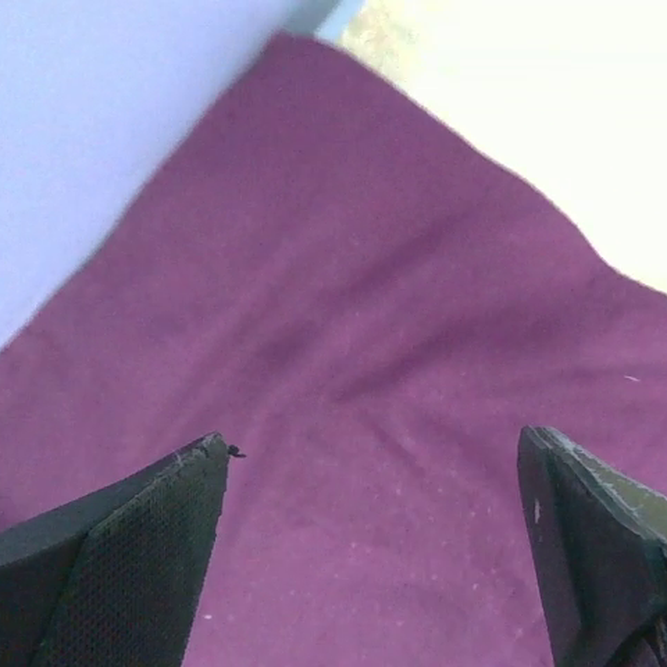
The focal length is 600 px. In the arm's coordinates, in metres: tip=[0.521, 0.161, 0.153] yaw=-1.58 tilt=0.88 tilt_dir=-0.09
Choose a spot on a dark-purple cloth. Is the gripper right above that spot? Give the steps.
Dark-purple cloth: at (345, 305)
Going straight down, the gripper lands at: (364, 399)
Error right in the picture ~ -0.009 m
Error up in the picture ~ 0.045 m
Picture right, in the arm's axes = (cos(yaw), sin(yaw)) = (cos(-1.58), sin(-1.58)) = (-0.009, -1.000)
Picture up, in the arm's axes = (-sin(yaw), cos(yaw)) = (1.000, -0.009)
Move = error right * picture right + error up * picture up = -0.009 * (-0.009, -1.000) + 0.045 * (1.000, -0.009) = (0.045, 0.009) m
Target = tip + move = (0.521, 0.161) + (0.045, 0.009) = (0.566, 0.170) m
Distance to move = sqrt(0.045**2 + 0.009**2) = 0.046 m
Lined up (within 0.02 m)? 0.046 >= 0.02, so no
